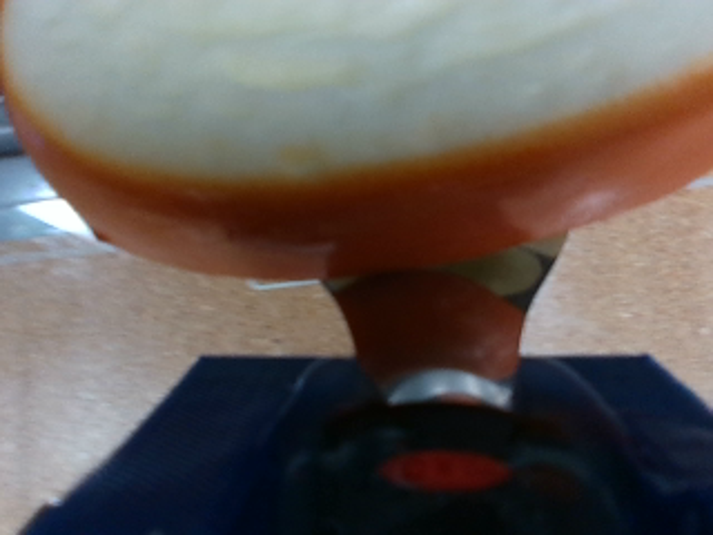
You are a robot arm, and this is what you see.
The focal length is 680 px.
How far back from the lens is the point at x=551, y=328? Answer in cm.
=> The depth is 26.1 centimetres.
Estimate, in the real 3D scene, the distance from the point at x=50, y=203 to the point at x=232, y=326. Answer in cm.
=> Just about 8.6 centimetres.
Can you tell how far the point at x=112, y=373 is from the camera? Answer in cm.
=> Roughly 25.2 centimetres.
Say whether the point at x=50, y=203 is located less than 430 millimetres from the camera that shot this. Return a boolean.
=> True
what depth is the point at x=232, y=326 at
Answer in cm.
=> I'd estimate 25.6 centimetres.
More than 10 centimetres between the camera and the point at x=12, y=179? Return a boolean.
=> True
